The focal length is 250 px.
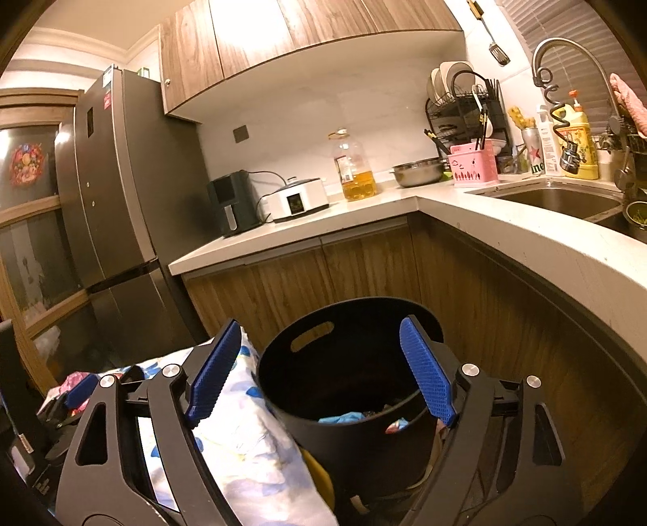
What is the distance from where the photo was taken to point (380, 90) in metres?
1.088

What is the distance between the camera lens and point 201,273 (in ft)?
2.934

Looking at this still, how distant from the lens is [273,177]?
50.42 inches

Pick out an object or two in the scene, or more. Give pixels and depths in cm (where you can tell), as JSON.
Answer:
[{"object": "flowered cloth", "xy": [243, 445], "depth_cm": 23.2}, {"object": "steel sink", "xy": [558, 198]}, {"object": "curved tap", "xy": [569, 41]}, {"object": "black bin", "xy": [356, 405], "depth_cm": 39.3}]

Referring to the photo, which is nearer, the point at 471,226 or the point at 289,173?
the point at 471,226

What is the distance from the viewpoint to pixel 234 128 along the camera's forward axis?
4.043 feet

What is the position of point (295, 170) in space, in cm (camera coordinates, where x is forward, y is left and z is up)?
(126.5, 13.2, 46.9)

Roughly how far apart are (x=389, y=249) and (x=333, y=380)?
51.6 centimetres

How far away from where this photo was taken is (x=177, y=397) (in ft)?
0.208

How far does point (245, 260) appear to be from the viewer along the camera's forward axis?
857 millimetres

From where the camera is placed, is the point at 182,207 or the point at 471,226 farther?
the point at 182,207

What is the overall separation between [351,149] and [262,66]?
57.3 cm

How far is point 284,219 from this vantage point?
103.9 centimetres

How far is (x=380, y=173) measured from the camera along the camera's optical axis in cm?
122.3

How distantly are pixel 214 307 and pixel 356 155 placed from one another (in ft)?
2.934

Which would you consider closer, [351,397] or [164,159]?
[351,397]

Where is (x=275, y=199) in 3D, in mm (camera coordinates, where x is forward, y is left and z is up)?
(1031, 193, 250)

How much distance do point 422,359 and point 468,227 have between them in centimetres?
37.1
